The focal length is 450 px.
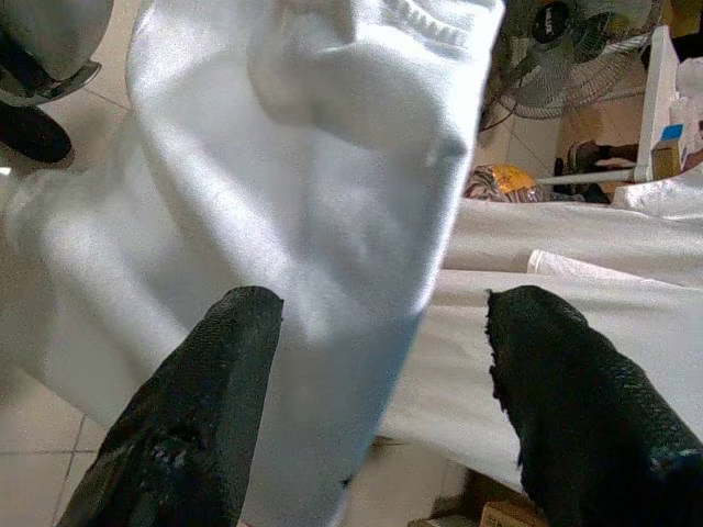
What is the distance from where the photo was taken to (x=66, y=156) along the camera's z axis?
673mm

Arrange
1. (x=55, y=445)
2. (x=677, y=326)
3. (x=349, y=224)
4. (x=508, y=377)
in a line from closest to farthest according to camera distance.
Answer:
(x=508, y=377) → (x=349, y=224) → (x=677, y=326) → (x=55, y=445)

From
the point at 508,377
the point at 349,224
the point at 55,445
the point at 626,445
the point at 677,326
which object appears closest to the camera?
the point at 626,445

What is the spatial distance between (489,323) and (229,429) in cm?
6.2

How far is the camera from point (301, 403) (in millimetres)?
109

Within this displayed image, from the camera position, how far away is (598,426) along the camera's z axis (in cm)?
6.3

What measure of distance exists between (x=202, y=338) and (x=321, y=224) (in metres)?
0.057

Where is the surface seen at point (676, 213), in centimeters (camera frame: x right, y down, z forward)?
(43.1, -5.7, 58.1)

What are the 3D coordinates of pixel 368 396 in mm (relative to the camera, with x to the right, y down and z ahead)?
(4, 33, 103)

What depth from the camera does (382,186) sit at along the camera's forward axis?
0.114m

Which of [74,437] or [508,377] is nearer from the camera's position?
[508,377]

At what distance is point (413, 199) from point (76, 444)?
2.605ft

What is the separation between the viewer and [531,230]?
688mm

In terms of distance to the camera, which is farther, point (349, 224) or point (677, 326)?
point (677, 326)

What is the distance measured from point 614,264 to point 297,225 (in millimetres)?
611

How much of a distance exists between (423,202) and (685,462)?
0.068 meters

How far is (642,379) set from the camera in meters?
0.065

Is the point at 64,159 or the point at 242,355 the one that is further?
the point at 64,159

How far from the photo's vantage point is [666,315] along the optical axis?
518 millimetres

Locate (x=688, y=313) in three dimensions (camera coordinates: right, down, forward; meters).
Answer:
(0.389, 0.066, 0.505)

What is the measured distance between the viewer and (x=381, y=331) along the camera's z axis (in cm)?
10.3

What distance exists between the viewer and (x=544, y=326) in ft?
0.270

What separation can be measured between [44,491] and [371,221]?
0.805 m
